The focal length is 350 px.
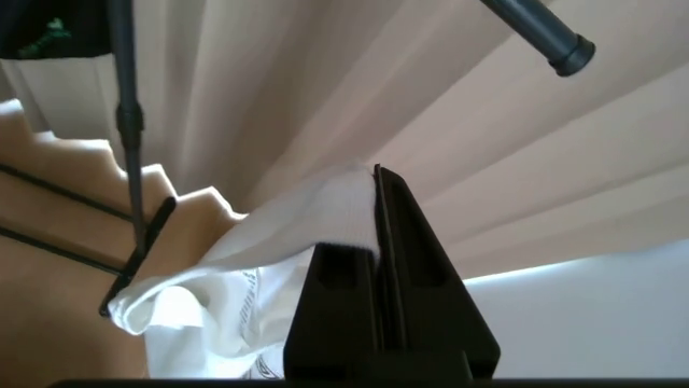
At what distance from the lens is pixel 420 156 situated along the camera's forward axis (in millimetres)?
739

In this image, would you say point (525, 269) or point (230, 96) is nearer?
point (230, 96)

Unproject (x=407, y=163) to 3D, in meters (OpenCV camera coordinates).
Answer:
(0.153, -0.063, 0.768)

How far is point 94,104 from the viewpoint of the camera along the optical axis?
94.6cm

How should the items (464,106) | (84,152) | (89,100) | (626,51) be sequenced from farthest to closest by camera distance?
(84,152)
(89,100)
(464,106)
(626,51)

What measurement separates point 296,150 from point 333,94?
230mm

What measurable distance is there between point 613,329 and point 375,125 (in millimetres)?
675

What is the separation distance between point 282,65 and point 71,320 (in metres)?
0.95

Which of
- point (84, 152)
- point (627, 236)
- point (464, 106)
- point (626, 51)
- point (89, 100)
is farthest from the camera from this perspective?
point (84, 152)

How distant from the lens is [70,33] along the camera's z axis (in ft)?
1.87

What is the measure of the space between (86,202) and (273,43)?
0.87 meters

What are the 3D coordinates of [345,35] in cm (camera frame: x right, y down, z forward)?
(1.3, -25.1, 56.4)

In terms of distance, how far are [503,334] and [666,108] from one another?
2.346 feet

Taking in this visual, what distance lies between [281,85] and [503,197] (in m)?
0.53

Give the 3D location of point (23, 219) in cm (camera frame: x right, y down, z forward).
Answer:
(-91.0, 8.0, 102.3)

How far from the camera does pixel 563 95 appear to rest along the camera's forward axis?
0.52 m

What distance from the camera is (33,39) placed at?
0.55 meters

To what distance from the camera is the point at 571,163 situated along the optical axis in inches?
24.48

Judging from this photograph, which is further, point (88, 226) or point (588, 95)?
point (88, 226)

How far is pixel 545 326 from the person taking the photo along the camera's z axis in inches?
34.66

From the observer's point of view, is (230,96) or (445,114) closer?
(445,114)

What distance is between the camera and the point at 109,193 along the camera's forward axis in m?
1.15

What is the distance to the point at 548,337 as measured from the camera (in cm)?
86.1
